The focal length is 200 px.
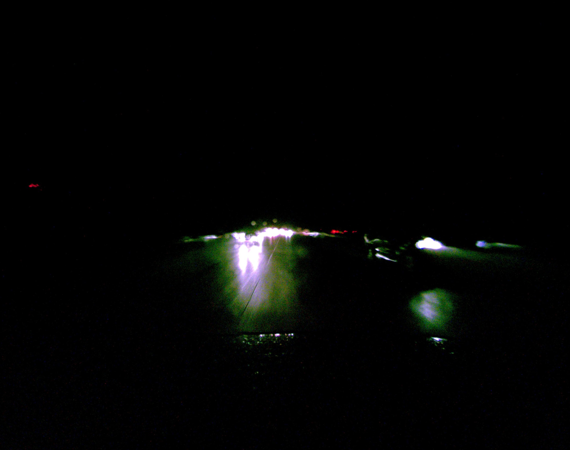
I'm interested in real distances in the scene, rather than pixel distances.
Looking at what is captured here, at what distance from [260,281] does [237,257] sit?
12703 millimetres

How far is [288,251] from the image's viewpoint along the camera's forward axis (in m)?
16.7

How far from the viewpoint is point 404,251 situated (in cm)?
855

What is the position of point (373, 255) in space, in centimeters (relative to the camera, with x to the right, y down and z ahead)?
(404, 138, 935)

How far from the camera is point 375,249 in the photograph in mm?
9214

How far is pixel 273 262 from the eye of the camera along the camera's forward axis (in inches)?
415

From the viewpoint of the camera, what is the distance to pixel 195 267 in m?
10.1

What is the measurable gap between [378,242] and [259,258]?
22.8 feet

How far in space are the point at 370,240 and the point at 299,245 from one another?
13538mm

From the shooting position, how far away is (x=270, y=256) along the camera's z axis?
13319mm

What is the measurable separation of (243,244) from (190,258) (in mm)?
11538

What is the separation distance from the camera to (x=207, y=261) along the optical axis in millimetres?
12091

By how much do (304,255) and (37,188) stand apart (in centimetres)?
2210

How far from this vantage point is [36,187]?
689 inches

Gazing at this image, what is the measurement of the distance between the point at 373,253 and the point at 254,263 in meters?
5.90

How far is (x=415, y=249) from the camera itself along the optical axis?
8.41 meters

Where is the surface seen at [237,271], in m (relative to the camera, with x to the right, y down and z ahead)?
(-2.08, 1.99, 8.80)

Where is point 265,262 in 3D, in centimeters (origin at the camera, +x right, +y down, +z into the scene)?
(-103, 197, 1076)
